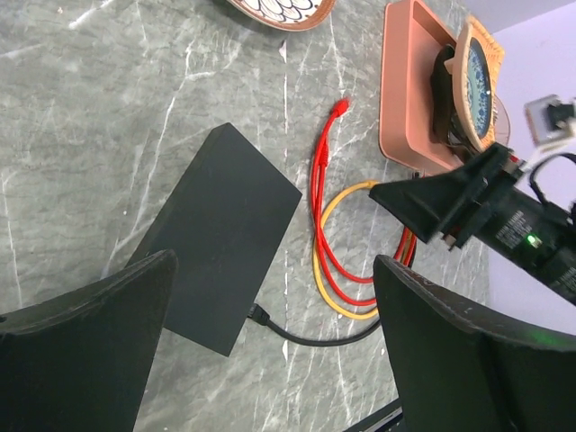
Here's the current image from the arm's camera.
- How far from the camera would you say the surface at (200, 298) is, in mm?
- 258 millimeters.
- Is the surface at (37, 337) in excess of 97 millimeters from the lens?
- No.
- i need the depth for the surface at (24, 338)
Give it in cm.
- 6.5 centimeters.
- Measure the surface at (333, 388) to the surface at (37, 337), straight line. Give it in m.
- 0.381 meters.
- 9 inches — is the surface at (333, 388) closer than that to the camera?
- No.
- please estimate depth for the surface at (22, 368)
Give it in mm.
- 65 millimeters.
